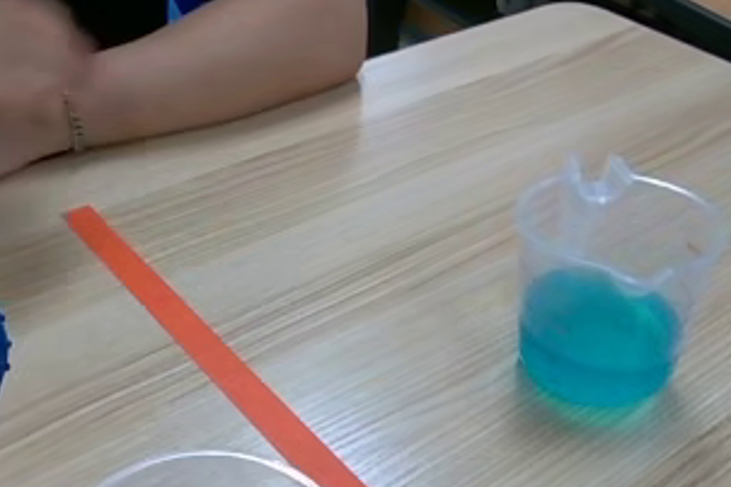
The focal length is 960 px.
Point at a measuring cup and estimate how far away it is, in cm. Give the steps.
Location: (620, 248)
Opposite edges: (550, 394), (640, 177)
Span in the image = √((640 - 550)² + (394 - 177)²) = 235 px
Real span ≈ 11.7 cm
Distance from the camera = focal length · real span / span in the image = 960 · 11.7 / 235 = 47.8 cm
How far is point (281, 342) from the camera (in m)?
0.493
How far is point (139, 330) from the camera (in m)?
0.498
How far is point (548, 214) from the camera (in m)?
0.473
